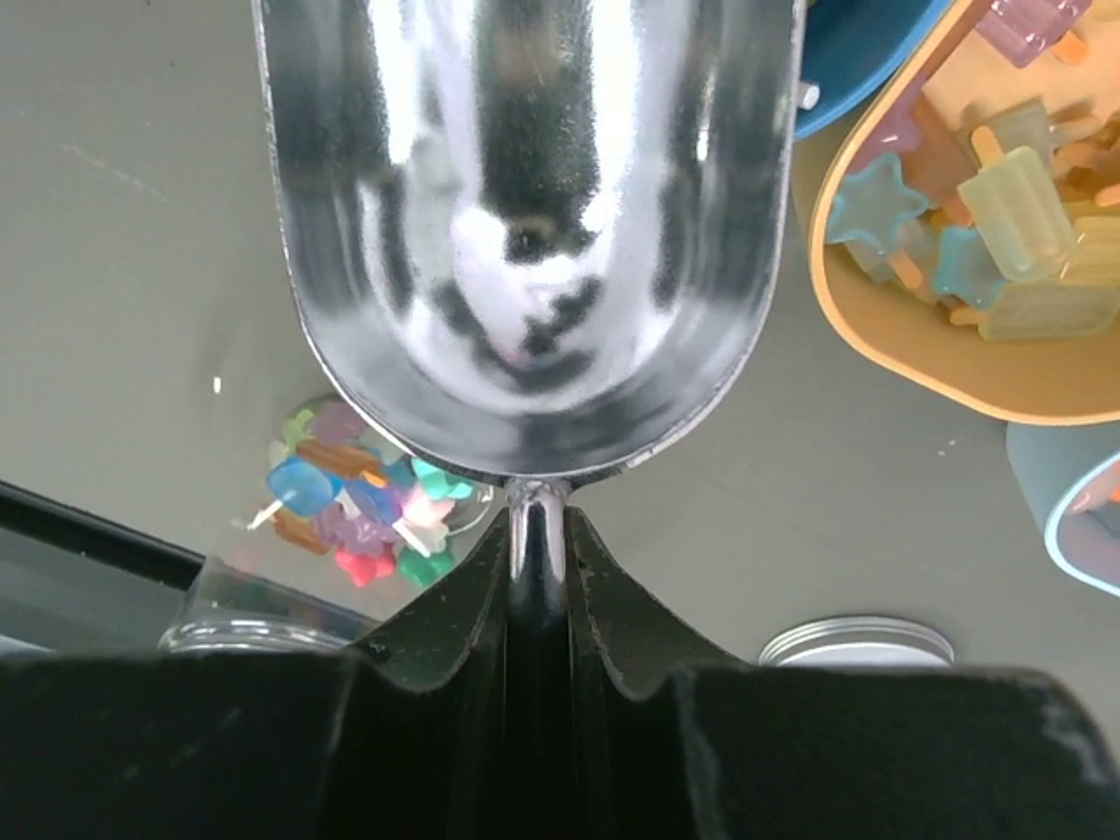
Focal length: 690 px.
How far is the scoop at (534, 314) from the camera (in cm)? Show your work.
Actual span ≈ 6.6 cm
Edges: (300, 314), (765, 314)
Span in the image = 765 − 300 = 465 px
Distance from the camera = focal length × actual span / span in the image = 690 × 6.6 / 465 = 9.8 cm
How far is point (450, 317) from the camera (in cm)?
9.6
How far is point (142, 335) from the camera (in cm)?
22.2
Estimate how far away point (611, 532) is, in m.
0.269
